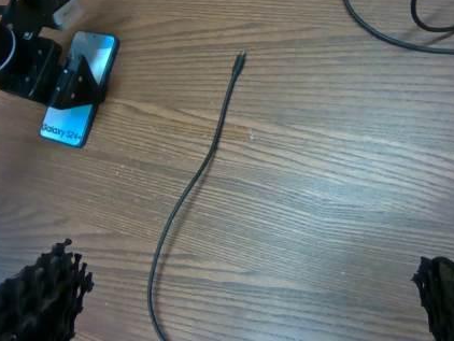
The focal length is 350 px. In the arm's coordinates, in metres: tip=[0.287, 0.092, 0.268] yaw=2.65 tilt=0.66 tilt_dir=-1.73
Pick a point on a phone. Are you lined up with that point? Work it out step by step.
Phone: pixel (65, 127)
Spot straight below the gripper: (323, 229)
Offset right in the picture ~ -0.331 m
Offset up in the picture ~ 0.123 m
Picture right, in the arm's axes = (cos(yaw), sin(yaw)) = (cos(2.65), sin(2.65)) = (-0.882, 0.472)
Picture up, in the arm's axes = (-sin(yaw), cos(yaw)) = (-0.472, -0.882)
Move = offset right * picture right + offset up * picture up = -0.331 * (-0.882, 0.472) + 0.123 * (-0.472, -0.882) = (0.234, -0.265) m
New position = tip + move = (0.287, 0.092) + (0.234, -0.265) = (0.521, -0.173) m
Distance to move = sqrt(0.234**2 + (-0.265)**2) = 0.354 m
Lined up (within 0.02 m)? 0.354 >= 0.02, so no
